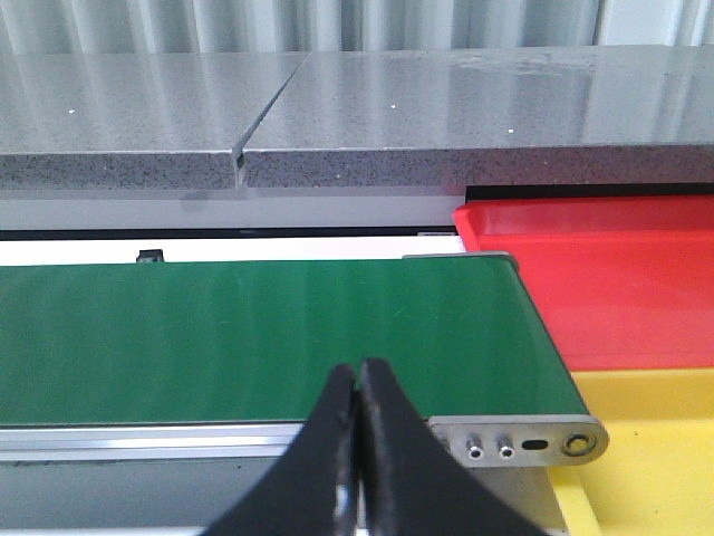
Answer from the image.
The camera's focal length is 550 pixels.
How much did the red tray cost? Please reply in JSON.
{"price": null, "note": "can't tell from a photo"}
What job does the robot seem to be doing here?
Unclear; perhaps something with the coloured trays.
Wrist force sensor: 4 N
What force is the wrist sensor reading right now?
4 N
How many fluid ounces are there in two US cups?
Two US cups hold 16 US fluid ounces.
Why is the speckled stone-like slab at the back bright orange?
It isn't orange; it's grey.
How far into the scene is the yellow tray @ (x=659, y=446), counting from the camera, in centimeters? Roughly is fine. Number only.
32
